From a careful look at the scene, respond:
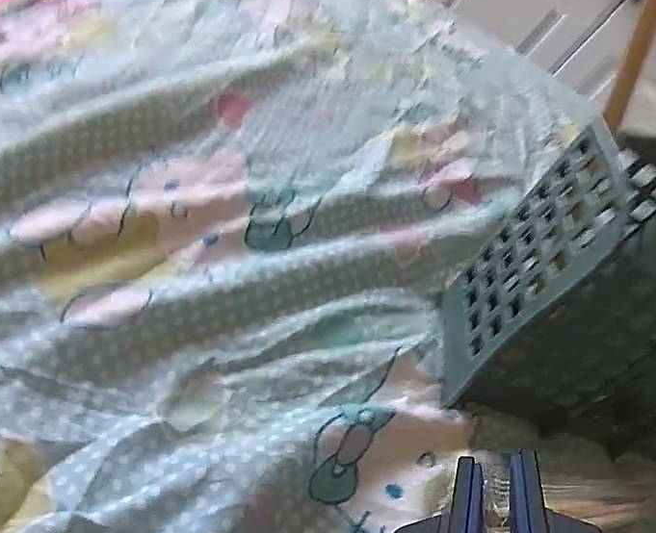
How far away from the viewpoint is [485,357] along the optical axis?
0.23 m

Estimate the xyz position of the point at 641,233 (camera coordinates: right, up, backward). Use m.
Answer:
(0.147, 0.019, -0.254)

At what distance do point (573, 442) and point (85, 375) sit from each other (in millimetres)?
225

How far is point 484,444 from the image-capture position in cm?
24.0

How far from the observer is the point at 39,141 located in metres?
0.23

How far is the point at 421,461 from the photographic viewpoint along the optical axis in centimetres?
22.1

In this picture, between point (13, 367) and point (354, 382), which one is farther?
point (354, 382)

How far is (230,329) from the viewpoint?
0.23 meters

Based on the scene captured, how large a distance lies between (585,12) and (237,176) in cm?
86.3

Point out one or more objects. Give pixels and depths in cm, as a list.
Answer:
- basket (584, 313): 20.5 cm
- cartoon-print tablecloth (101, 264): 21.5 cm

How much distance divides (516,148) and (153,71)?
0.28 metres

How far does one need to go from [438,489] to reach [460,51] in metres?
0.43

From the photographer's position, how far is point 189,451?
184mm

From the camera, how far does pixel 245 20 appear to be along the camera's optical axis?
37.8 centimetres

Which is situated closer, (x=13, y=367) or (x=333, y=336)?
(x=13, y=367)

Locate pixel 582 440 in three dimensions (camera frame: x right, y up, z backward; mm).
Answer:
(126, -88, -271)

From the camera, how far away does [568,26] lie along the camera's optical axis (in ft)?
3.00
